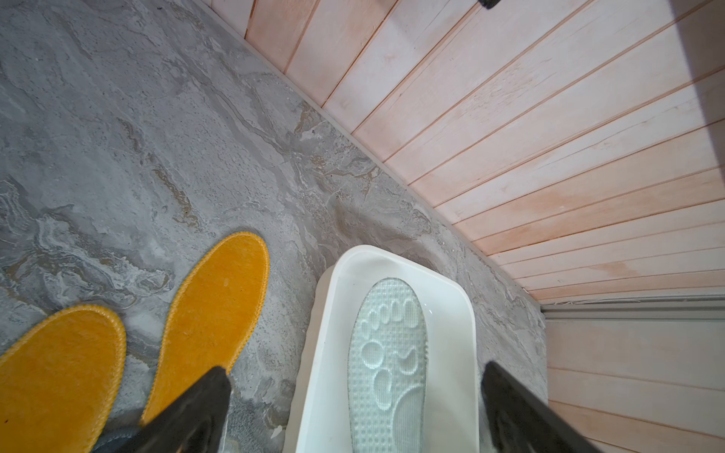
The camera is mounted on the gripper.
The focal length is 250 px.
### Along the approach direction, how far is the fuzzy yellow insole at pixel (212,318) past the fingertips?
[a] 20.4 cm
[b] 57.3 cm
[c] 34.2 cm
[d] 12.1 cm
d

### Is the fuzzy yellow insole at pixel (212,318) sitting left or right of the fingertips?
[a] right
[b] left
b

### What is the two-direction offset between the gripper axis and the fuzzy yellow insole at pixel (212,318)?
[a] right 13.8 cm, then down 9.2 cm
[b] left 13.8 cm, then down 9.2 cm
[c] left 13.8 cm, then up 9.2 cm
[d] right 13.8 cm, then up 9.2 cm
b

